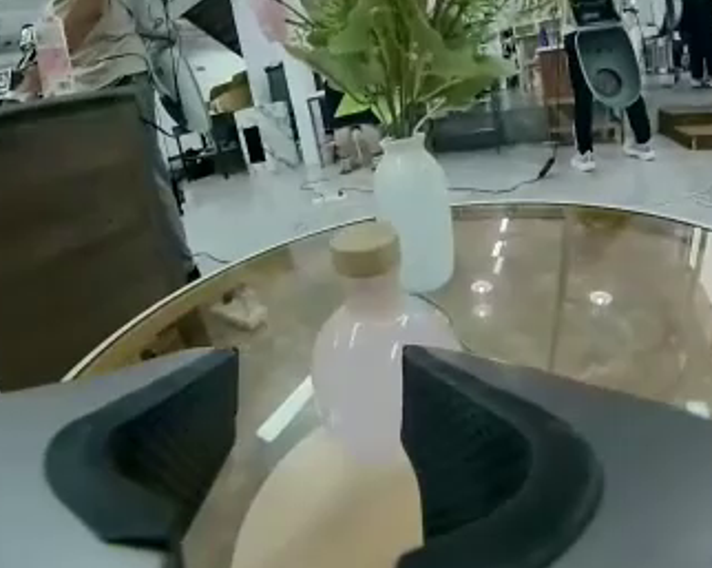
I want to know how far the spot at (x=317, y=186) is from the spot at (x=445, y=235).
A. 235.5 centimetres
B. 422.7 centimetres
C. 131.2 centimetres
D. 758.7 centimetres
A
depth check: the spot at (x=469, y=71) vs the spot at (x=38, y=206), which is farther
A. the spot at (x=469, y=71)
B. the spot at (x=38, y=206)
B
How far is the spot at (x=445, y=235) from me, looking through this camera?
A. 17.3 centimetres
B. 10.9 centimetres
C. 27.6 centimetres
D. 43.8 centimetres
C
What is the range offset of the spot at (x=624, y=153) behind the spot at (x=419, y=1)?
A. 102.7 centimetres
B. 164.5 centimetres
B
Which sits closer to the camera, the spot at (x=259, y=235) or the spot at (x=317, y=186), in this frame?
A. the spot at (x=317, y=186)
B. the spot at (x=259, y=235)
B
